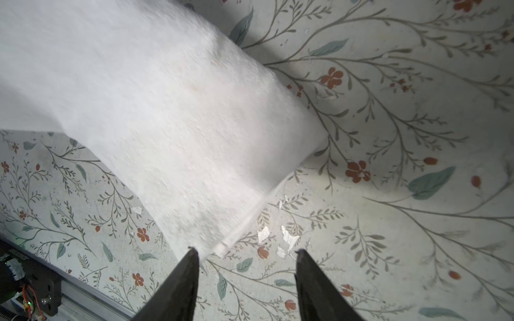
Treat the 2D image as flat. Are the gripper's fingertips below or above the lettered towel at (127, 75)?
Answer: below
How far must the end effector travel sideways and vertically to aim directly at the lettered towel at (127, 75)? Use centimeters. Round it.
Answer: 9 to the left, 8 up
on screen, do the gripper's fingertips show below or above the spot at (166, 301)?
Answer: above
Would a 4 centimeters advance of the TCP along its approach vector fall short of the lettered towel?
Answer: yes
